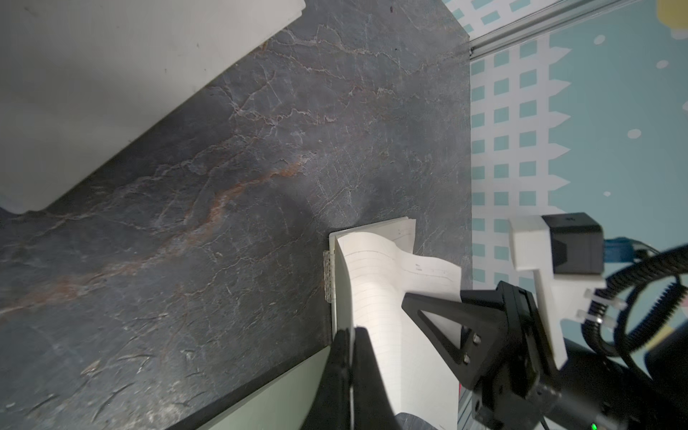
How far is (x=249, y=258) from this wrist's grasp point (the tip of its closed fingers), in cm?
10.9

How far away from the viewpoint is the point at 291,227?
0.201 metres

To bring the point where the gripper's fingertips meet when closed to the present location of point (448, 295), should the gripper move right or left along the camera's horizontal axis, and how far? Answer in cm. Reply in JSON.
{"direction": "right", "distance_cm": 9.2}

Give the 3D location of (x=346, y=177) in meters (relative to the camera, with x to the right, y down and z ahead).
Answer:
(-0.001, -0.030, 0.247)

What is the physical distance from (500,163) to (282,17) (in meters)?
0.554

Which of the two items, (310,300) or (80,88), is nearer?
(80,88)

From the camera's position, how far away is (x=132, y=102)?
0.125 m

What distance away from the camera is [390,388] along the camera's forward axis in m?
0.222

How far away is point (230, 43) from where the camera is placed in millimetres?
158

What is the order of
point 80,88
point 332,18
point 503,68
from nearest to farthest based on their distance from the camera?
point 80,88
point 332,18
point 503,68

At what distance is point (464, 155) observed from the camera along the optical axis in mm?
493

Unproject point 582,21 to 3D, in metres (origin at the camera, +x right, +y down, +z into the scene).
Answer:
(0.446, -0.333, 0.454)

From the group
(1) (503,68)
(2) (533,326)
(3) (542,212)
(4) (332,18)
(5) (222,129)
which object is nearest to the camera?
(5) (222,129)

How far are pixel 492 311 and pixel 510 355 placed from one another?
0.029m

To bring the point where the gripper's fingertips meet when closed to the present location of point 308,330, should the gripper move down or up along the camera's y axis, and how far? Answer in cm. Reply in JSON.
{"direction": "down", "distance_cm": 5.1}

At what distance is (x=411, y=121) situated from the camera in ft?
1.105

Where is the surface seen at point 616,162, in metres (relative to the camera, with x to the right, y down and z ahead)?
(0.486, -0.079, 0.432)

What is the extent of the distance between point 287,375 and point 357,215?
0.149 metres

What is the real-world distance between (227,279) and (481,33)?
0.671m

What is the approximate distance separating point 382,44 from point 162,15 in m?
0.229

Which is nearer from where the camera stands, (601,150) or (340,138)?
(340,138)

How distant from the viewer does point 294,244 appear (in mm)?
203

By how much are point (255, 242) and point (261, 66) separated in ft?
0.407

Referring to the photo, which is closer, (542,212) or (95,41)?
(95,41)

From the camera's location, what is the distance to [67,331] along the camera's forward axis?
0.371ft

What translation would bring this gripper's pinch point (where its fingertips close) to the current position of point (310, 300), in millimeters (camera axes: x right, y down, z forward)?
(-33, 26, 121)

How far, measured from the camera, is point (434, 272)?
0.220 m
